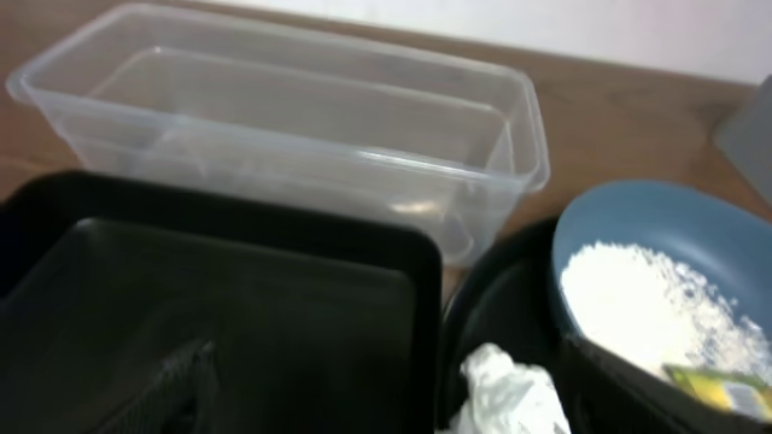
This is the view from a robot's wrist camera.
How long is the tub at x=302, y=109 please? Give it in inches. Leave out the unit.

12.5

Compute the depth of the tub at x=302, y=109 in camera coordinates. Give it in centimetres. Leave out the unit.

35.4

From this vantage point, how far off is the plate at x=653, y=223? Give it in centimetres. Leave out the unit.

31.0

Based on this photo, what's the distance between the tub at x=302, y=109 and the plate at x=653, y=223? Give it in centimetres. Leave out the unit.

31.0

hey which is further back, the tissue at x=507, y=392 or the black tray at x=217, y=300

black tray

